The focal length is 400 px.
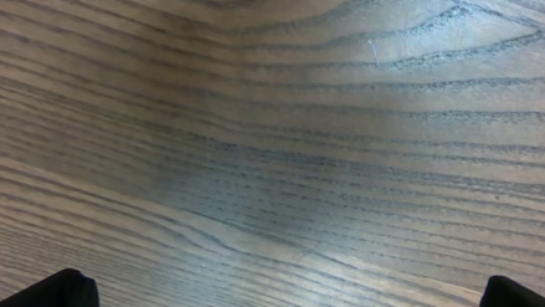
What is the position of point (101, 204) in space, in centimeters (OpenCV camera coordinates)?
(-8.5, 2.5, 20.2)

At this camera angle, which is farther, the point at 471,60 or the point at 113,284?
the point at 113,284

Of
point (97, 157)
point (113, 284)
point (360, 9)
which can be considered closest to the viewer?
point (360, 9)

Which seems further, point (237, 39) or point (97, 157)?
point (97, 157)

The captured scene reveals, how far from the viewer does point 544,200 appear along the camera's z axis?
17.3 cm

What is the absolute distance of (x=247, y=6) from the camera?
16.2 cm

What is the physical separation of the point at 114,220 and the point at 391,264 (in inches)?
5.45

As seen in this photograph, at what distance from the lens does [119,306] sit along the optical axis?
0.222 m

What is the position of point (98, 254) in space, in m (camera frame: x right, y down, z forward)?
(-0.090, 0.052, 0.212)

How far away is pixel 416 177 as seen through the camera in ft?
0.581

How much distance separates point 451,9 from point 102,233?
0.191 meters

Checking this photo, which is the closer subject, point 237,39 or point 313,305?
point 237,39

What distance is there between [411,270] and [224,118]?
115 millimetres

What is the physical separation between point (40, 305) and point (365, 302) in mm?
161

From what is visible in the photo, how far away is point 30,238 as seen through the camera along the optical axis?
8.41 inches

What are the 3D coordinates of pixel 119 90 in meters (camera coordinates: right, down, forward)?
(-0.068, -0.028, 0.180)

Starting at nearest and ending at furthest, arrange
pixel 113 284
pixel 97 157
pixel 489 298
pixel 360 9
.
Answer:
pixel 489 298 → pixel 360 9 → pixel 97 157 → pixel 113 284

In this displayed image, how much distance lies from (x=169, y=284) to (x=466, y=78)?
17.3 centimetres

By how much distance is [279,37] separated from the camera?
16.4 centimetres

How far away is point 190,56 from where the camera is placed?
171 millimetres

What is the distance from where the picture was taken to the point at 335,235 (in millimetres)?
192

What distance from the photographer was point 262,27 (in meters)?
0.164

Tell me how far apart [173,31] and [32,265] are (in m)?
0.150
